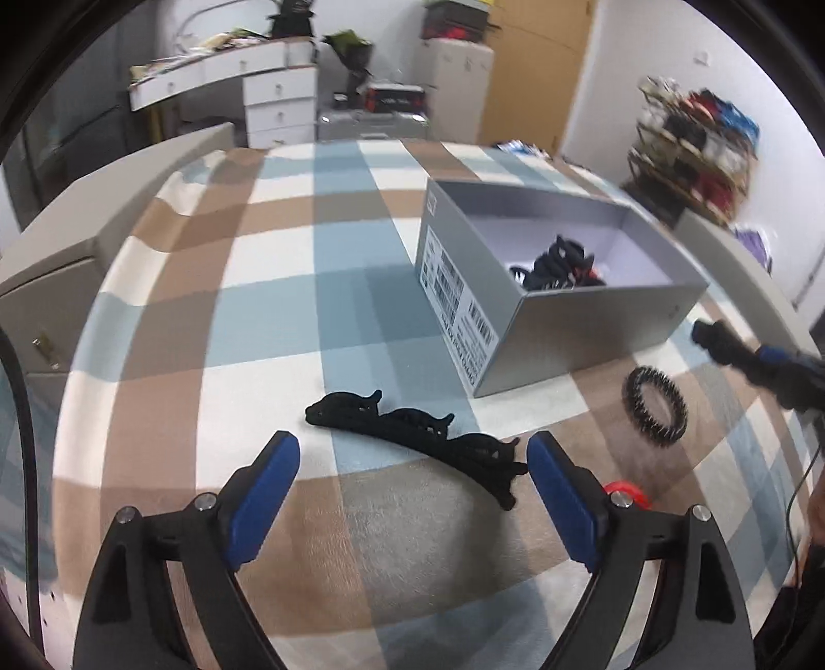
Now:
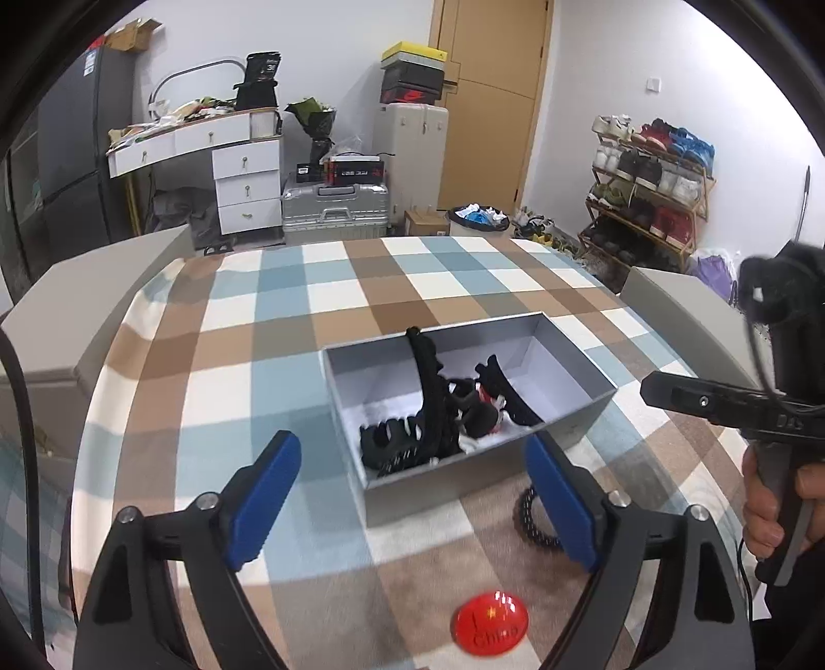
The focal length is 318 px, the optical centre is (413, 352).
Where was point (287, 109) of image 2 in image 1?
[324, 40]
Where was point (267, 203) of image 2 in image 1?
[300, 129]
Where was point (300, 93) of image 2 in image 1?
[336, 26]
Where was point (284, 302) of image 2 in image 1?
[346, 180]
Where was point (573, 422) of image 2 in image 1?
[676, 300]
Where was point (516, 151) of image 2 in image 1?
[558, 100]
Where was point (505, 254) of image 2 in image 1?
[563, 173]
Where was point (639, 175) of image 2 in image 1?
[684, 138]
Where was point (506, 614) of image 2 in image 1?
hidden
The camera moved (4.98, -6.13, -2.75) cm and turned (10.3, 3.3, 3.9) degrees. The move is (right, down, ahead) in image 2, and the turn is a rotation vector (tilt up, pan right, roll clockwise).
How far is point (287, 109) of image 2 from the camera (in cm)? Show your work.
In image 1: (324, 40)
Lens distortion: too large to triangulate
Estimated depth ≈ 126.1 cm
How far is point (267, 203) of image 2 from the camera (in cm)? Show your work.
In image 1: (300, 129)
Lens distortion: too large to triangulate
Estimated depth ≈ 135.2 cm
